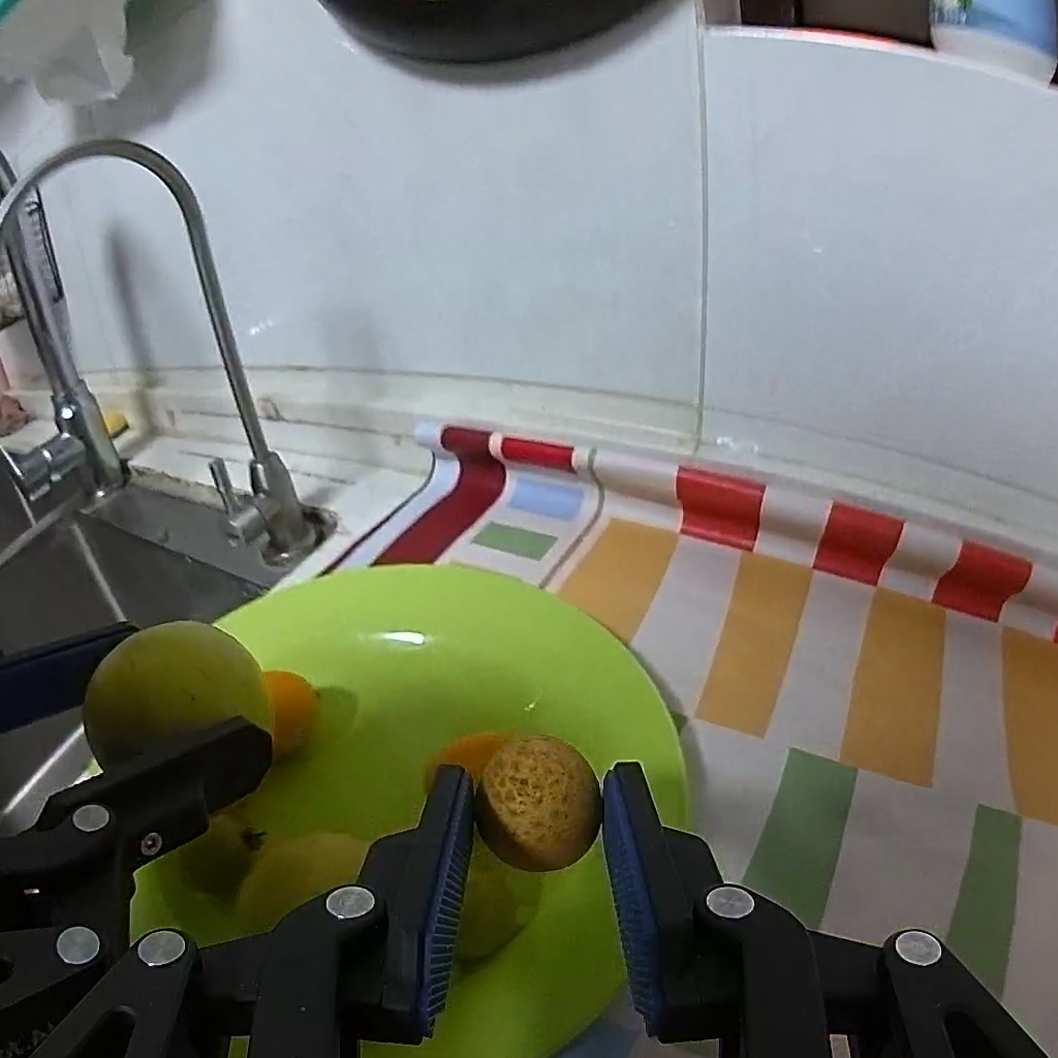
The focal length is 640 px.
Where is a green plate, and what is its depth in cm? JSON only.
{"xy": [578, 656], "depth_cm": 23.6}
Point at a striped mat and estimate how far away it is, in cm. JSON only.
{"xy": [891, 684], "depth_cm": 23.1}
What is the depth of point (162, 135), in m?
0.308
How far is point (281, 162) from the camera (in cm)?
29.5
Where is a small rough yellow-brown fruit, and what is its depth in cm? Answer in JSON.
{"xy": [539, 799], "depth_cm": 10.8}
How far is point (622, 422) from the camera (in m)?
0.316
